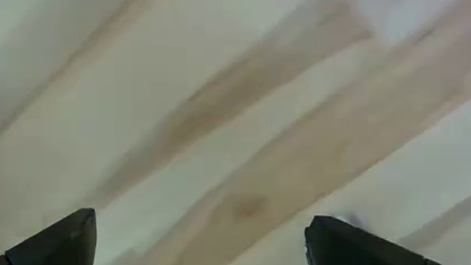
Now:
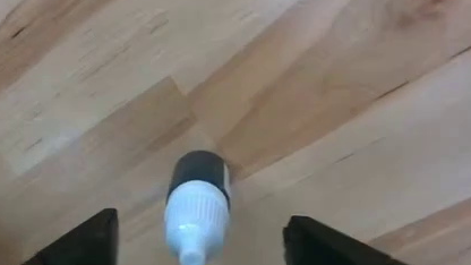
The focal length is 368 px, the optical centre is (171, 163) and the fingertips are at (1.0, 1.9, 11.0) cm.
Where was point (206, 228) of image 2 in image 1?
out of view
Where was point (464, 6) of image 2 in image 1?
[273, 203]
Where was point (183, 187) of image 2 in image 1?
out of view
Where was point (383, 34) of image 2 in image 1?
[237, 219]
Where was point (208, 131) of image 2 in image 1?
out of view
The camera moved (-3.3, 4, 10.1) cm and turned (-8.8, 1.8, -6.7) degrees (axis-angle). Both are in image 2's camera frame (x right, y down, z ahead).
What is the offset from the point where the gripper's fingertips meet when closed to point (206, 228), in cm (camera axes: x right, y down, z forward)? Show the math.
Match in image 1: out of view, so can't triangulate
Depth by eye ≈ 9.1 cm
Right of the camera = (x - centre x) · depth / focal length = (206 - 171) · 9.1 / 368 = 0.9 cm
Down from the camera = (y - centre y) · depth / focal length = (228 - 163) · 9.1 / 368 = 1.6 cm
Offset = (right, down, depth) - fingertips = (0.9, 1.6, 9.1) - (1.0, 1.9, 11.0) = (-0.1, -0.3, -1.9) cm
If I closed now, would that point be between the fingertips? yes
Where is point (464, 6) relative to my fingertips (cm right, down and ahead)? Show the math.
Match in image 1: (273, 203)
Lens distortion: small
Corrected for the turn = (273, 203) rotated by (8.8, -1.8, 6.7) degrees = (258, 157)
Shift in x = 258 - 464 = -206 px
Pixels from centre = 258 - 171 = 87 px
Depth = (focal length · move right - pixels from centre · move ahead) / shift = (368 · (-3.3) - 87 · 10.1) / (-206) = (-1214.4 - 878.7) / (-206) = -2093.1 / (-206) = 10.2 cm
Right of the camera ≈ 8.3 cm
Down from the camera ≈ -4.4 cm
Offset = (right, down, depth) - fingertips = (8.3, -4.4, 10.2) - (1.0, 1.9, 11.0) = (7.3, -6.3, -0.8) cm
If I closed now, would that point be between the fingertips? no
